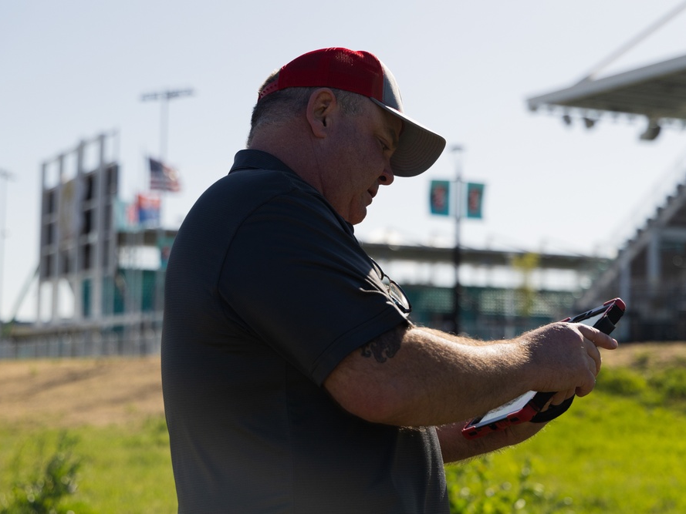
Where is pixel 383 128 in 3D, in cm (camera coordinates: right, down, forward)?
(11, -35, 248)

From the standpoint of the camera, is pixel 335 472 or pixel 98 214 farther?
pixel 98 214

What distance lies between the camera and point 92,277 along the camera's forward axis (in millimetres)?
54372

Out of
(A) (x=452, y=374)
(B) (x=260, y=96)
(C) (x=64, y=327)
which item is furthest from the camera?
(C) (x=64, y=327)

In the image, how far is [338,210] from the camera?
245cm

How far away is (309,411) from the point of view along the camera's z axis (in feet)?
6.81

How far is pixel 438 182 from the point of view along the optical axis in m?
31.6

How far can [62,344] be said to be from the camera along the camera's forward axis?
50.2m

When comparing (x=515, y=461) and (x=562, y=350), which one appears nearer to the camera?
(x=562, y=350)

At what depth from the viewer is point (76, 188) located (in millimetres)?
54040

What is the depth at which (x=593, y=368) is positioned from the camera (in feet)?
7.63

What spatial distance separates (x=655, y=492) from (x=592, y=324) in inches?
291

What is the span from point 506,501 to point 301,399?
4.60m

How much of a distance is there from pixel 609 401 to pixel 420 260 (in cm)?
4912

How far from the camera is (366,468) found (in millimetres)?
2089

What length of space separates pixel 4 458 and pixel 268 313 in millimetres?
11822

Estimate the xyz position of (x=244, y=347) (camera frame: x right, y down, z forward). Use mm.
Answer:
(-225, 208, 2093)

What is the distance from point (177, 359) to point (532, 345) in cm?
86

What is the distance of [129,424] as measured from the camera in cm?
1990

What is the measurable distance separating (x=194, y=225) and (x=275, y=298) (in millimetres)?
350

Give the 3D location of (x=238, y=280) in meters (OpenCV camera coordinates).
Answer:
(-0.23, 0.05, 2.01)

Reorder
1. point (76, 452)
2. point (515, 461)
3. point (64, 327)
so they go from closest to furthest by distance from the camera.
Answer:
point (515, 461), point (76, 452), point (64, 327)

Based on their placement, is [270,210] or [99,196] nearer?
[270,210]
